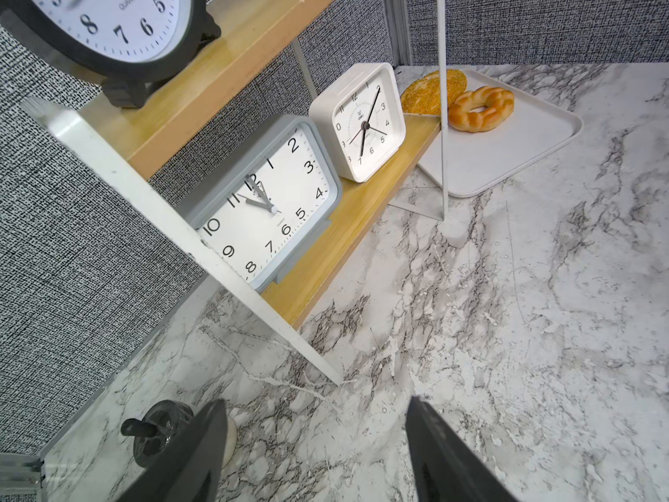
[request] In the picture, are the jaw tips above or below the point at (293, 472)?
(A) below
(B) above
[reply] B
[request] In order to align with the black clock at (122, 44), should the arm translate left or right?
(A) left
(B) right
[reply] A
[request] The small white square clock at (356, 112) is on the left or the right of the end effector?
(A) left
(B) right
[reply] B
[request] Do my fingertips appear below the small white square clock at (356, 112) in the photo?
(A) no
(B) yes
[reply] B
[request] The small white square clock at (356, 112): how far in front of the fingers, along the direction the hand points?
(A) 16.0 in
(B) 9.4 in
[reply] B
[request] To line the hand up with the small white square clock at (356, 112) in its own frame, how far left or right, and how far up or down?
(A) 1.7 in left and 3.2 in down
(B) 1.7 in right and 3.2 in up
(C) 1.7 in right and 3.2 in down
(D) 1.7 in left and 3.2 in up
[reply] B
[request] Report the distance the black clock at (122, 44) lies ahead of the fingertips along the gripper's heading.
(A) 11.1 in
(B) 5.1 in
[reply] B
